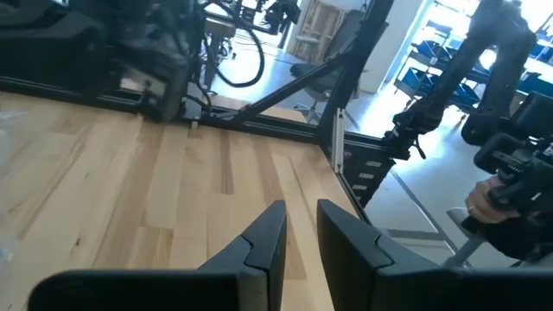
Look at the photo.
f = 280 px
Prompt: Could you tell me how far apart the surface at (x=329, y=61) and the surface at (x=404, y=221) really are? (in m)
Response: Around 1.726 metres, point to point.

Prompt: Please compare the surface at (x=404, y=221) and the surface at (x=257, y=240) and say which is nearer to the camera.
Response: The surface at (x=257, y=240) is nearer.

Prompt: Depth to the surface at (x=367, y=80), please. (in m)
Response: Close to 4.421 metres.

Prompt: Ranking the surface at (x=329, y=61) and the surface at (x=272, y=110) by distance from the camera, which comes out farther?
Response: The surface at (x=272, y=110) sits farther back.

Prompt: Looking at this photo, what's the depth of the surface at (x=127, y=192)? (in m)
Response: About 0.403 metres from the camera.

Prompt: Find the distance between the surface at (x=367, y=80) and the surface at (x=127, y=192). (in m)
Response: Somewhere around 4.522 metres.

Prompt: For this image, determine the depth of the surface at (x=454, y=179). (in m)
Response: About 2.802 metres.

